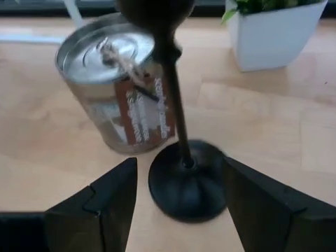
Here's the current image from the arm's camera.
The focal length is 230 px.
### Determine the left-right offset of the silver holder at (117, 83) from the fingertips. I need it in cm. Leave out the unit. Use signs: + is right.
-3.4

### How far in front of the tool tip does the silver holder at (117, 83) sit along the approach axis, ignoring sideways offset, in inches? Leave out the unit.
1.7

